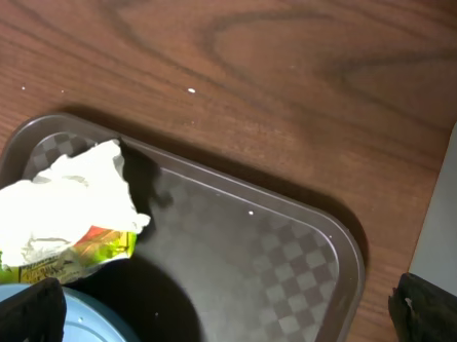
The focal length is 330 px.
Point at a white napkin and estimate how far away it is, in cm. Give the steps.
Location: (39, 215)
Opposite edges: (49, 169), (73, 244)
Apparent size = √((73 − 49)² + (244 − 169)²) = 79 px
Real size ≈ 6.0 cm
Distance = focal length × real size ÷ apparent size = 330 × 6.0 ÷ 79 = 25.1 cm
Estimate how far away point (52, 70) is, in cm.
28.9
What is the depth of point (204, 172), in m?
0.26
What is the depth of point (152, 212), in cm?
26.7
